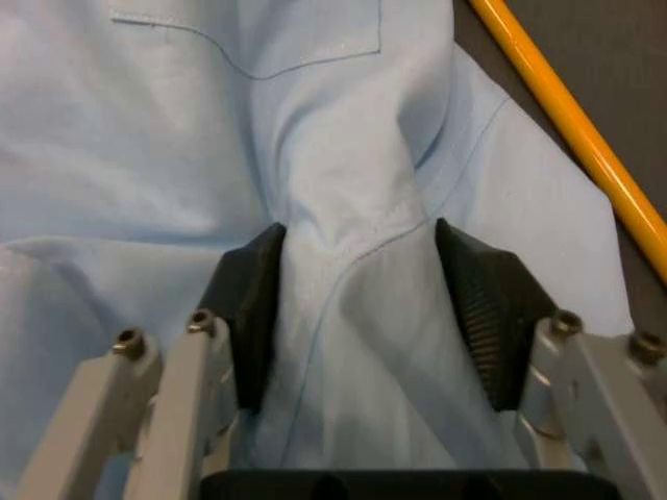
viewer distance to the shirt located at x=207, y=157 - 15 cm.
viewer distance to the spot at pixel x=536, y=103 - 17 cm.
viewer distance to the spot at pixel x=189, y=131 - 14 cm.
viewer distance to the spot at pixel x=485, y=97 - 17 cm.
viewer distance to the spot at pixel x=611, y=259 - 14 cm.
